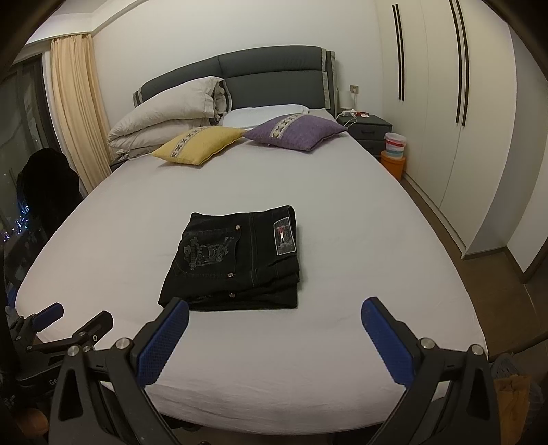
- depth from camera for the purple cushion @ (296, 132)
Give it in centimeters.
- about 92 cm
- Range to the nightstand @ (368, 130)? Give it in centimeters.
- about 159 cm
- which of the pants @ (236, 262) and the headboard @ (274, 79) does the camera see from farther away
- the headboard
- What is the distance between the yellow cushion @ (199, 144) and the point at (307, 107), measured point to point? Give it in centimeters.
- about 118 cm
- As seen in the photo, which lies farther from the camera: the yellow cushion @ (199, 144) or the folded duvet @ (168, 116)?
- the folded duvet
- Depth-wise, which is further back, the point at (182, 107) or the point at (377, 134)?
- the point at (377, 134)
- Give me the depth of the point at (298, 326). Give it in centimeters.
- about 31 cm
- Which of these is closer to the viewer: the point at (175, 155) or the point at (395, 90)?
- the point at (175, 155)
